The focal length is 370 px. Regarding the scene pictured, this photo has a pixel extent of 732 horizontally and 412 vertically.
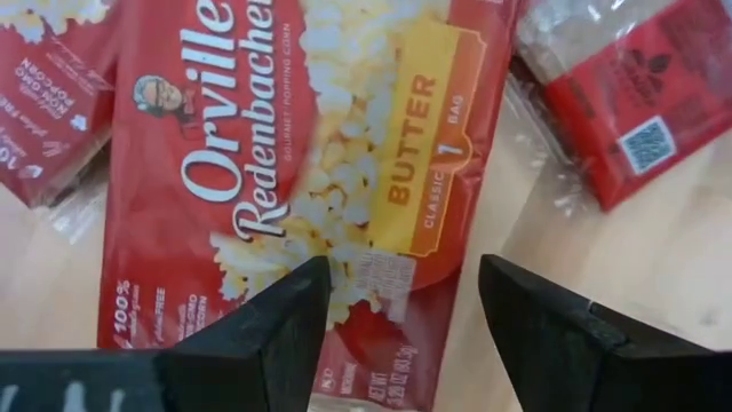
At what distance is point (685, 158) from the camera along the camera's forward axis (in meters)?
0.127

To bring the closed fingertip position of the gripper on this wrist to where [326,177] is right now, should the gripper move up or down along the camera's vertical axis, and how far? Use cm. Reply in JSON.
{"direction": "up", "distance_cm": 2.9}

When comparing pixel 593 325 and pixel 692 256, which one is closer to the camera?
pixel 593 325

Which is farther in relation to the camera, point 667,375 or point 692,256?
point 692,256

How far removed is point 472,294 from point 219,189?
93 mm

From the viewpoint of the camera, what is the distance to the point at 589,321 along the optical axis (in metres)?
0.064

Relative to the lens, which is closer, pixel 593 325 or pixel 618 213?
pixel 593 325

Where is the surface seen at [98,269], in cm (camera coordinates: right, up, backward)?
(-9.7, -2.1, -13.1)

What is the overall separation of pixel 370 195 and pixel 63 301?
0.119 m

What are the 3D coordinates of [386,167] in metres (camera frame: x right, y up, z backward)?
(0.005, 0.012, -0.110)

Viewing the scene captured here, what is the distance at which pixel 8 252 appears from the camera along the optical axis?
0.131 meters

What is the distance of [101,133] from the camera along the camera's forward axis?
0.118 metres

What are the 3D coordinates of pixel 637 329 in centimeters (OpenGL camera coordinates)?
(4.5, -2.0, -6.2)

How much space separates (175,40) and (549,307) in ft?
0.390

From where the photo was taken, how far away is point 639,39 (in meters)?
0.112

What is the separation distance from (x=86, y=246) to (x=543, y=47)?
0.169 metres

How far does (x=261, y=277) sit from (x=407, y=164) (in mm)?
57

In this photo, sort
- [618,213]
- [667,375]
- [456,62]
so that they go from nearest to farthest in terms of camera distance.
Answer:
[667,375]
[456,62]
[618,213]

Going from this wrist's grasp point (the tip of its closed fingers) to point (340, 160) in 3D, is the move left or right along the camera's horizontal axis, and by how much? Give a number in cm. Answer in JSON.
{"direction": "left", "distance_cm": 1.9}

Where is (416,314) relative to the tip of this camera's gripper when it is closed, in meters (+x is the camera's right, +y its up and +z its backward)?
(0.005, -0.014, -0.009)

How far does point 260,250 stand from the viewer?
0.113 m

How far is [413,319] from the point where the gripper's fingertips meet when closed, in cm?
1.9

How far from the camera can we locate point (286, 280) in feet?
0.284

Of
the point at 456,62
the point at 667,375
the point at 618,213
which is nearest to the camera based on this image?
the point at 667,375

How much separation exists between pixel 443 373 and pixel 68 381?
0.402 ft

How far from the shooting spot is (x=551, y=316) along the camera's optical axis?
6.8 centimetres

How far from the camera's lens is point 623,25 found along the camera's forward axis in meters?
0.112
